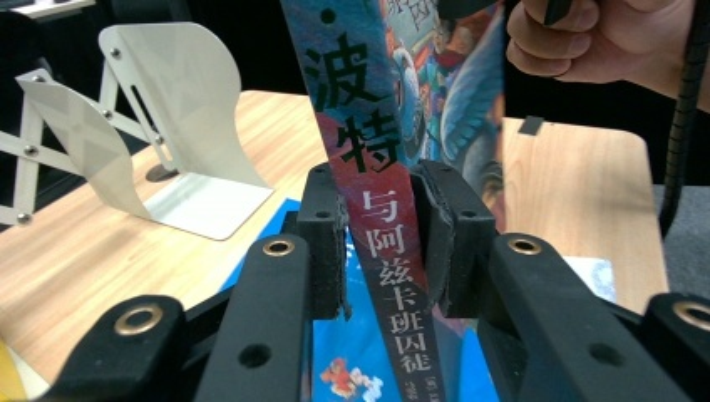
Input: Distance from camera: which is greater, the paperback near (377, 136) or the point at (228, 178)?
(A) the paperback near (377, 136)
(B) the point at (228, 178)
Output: (B)
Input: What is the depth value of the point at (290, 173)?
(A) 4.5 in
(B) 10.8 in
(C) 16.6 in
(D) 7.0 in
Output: (C)
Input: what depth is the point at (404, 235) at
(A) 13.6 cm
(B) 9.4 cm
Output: (B)
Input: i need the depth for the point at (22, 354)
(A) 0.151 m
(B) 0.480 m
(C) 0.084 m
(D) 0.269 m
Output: (D)
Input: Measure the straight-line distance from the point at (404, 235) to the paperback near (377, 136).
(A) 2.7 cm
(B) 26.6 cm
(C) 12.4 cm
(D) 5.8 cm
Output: (A)
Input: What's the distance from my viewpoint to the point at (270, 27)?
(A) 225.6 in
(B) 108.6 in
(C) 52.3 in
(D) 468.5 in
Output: (C)
